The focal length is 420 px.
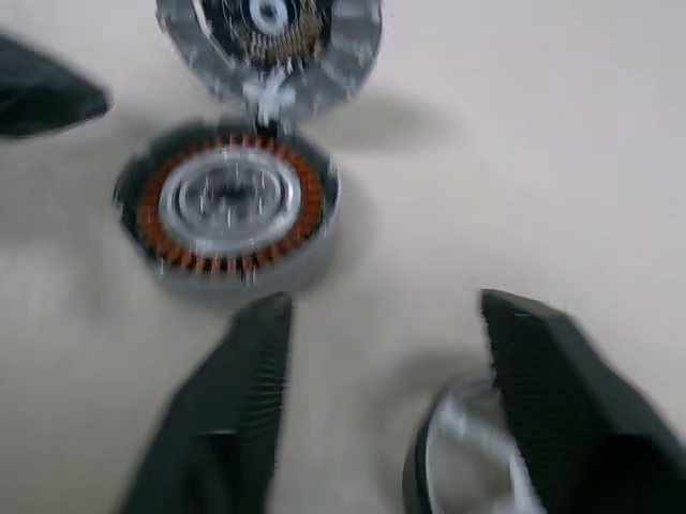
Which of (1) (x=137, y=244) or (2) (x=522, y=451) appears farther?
(1) (x=137, y=244)

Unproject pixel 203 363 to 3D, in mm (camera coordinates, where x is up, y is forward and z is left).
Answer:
(-19, 74, 24)

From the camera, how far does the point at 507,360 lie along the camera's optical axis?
0.291 ft

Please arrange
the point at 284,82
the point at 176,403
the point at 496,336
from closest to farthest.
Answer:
the point at 176,403
the point at 496,336
the point at 284,82

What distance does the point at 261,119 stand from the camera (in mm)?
195

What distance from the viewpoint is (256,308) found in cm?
9.1

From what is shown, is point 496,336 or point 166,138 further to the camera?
point 166,138

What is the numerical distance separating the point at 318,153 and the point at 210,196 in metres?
0.051

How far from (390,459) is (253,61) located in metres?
0.169

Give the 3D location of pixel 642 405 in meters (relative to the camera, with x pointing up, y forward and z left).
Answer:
(-0.023, 0.064, -0.046)

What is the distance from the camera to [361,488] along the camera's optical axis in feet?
0.441

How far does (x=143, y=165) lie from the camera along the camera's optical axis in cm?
18.0

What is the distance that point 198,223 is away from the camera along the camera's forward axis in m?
0.165

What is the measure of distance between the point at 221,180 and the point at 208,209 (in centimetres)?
1.7

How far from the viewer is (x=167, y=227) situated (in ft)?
0.536

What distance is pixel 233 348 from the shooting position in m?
0.076

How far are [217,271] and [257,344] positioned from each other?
0.084m

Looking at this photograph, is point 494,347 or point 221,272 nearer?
point 494,347

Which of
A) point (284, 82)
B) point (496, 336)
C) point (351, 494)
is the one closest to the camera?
point (496, 336)

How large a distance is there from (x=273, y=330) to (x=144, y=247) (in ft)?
0.319

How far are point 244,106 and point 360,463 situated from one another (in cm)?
15.6

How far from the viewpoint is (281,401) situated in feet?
0.276

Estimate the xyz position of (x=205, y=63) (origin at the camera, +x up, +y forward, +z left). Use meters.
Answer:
(0.086, 0.186, 0.059)
